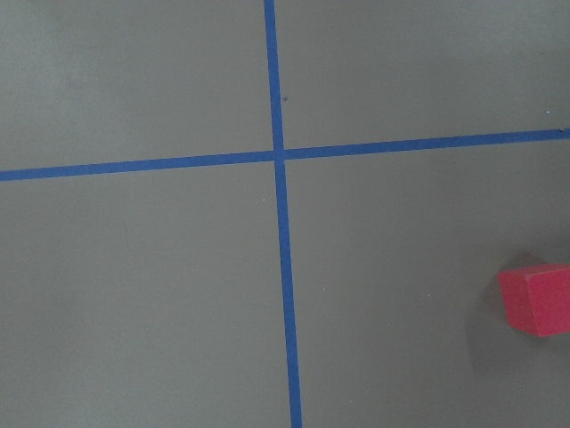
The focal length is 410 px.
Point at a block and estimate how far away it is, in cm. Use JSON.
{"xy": [534, 299], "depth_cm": 33.9}
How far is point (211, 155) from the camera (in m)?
0.412
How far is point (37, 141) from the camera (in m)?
0.423
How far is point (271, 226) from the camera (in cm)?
40.4
